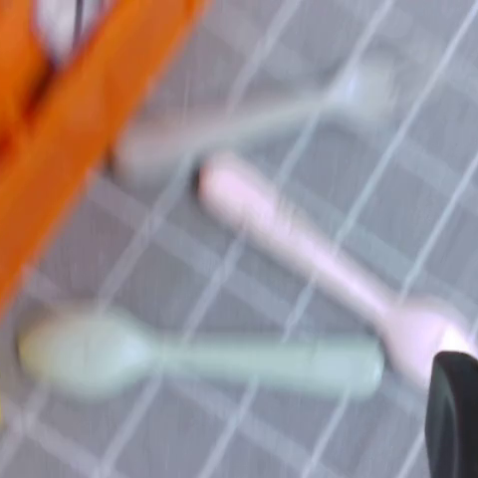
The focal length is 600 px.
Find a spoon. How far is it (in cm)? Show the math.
Pixel: (88, 351)
Edges: (18, 344), (378, 385)
Apparent size = √((378 − 18)² + (385 − 344)²) = 362 px
Physical size ≈ 16.5 cm
Distance = focal length × physical size ÷ apparent size = 600 × 16.5 ÷ 362 = 27.3 cm
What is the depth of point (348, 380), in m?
0.282
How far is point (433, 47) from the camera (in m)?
0.307
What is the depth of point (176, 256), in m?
0.282
